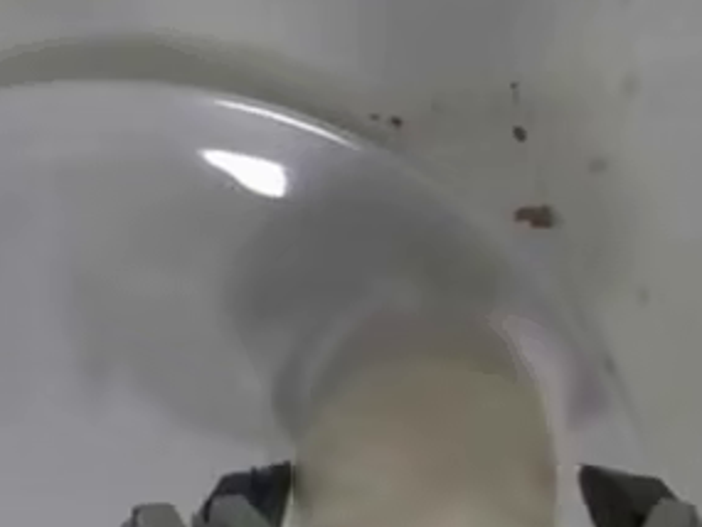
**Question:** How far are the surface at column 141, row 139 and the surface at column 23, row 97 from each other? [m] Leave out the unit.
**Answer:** 0.033

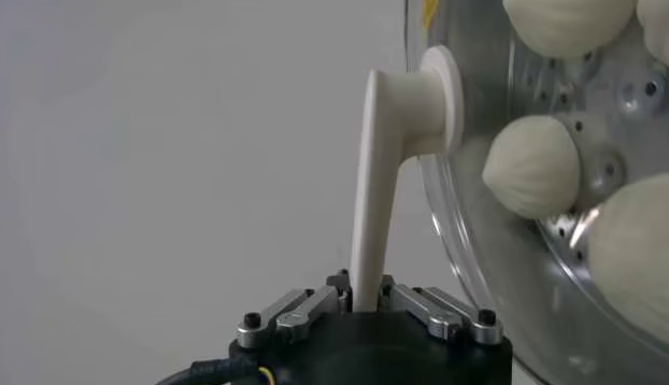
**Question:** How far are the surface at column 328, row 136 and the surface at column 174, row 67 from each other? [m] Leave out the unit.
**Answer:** 0.228

